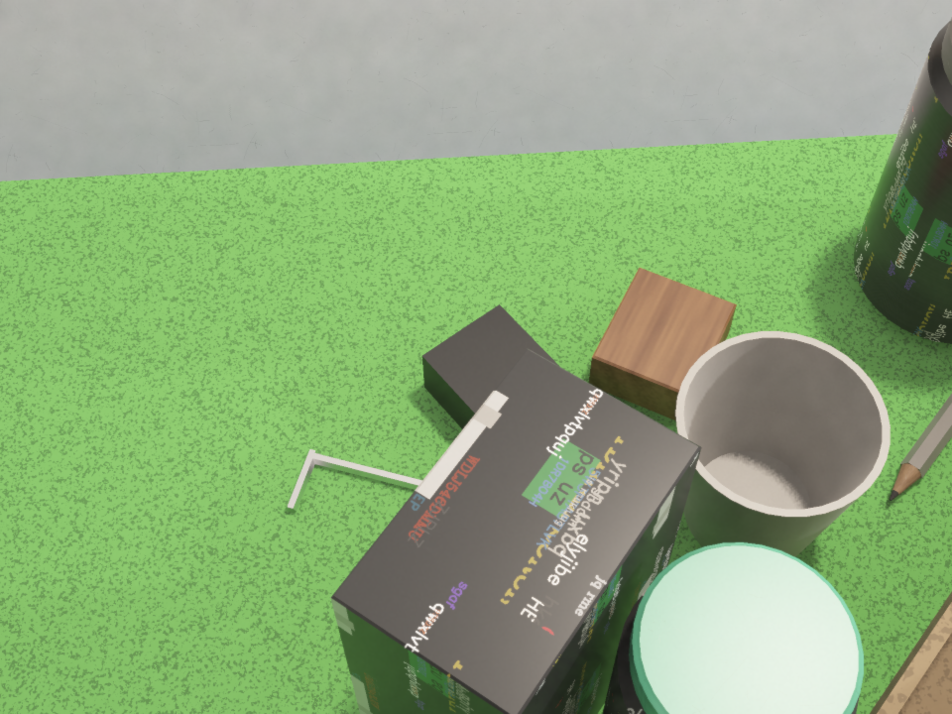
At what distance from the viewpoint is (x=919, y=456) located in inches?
22.68

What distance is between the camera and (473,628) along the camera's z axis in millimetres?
378

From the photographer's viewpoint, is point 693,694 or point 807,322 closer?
point 693,694

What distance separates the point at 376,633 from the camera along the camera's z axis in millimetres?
383

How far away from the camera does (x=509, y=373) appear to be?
42.2 centimetres

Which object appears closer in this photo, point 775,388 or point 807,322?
point 775,388

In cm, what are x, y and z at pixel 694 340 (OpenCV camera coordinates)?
(9.5, -0.7, 59.0)

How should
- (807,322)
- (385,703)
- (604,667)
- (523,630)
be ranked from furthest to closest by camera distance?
(807,322)
(604,667)
(385,703)
(523,630)

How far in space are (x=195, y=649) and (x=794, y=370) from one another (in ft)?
0.868

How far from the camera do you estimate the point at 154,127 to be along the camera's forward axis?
100.5 cm

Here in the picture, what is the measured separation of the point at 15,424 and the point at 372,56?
452mm

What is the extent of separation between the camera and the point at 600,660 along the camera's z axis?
454 mm

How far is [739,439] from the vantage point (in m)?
0.578

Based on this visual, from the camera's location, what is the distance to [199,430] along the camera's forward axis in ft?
1.956

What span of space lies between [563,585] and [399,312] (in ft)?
0.871

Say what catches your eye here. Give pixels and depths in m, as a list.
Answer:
- block (657, 340): 0.590 m
- cup (778, 439): 0.574 m

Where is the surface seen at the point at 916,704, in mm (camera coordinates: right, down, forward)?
(171, 135, 526)

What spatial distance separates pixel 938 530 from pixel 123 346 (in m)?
0.367
